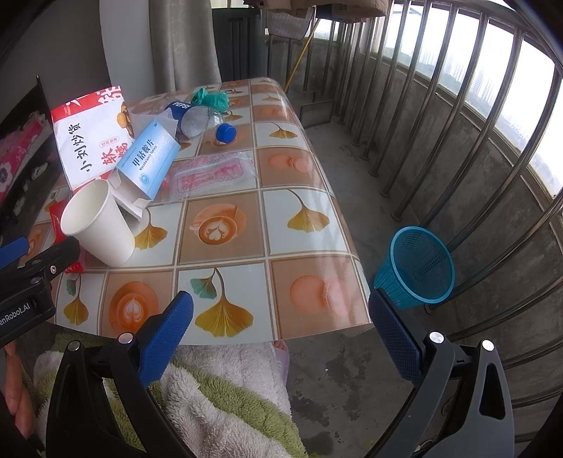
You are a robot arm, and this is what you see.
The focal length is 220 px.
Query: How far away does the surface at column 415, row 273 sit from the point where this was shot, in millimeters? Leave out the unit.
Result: 696
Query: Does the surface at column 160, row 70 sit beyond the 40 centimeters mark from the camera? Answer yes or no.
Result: Yes
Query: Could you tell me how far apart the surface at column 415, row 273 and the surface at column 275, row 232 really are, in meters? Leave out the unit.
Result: 0.706
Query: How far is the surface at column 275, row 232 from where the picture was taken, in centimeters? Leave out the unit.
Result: 24.1
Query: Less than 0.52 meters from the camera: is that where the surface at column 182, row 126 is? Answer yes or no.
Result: Yes
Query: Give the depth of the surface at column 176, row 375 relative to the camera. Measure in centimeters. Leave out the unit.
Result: 15.7
